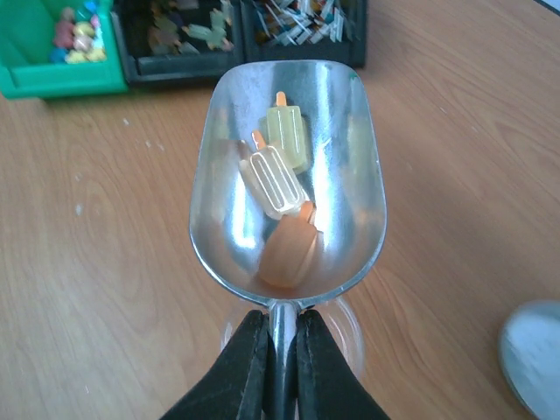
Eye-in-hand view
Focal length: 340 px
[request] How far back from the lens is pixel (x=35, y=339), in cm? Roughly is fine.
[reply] about 26 cm
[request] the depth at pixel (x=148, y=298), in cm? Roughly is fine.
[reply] about 27 cm
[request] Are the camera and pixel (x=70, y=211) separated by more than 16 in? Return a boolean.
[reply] false
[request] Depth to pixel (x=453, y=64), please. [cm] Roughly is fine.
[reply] about 38 cm
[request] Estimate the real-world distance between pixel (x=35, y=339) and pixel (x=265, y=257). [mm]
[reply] about 248 mm
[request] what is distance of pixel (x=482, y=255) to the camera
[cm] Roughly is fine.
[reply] about 28 cm
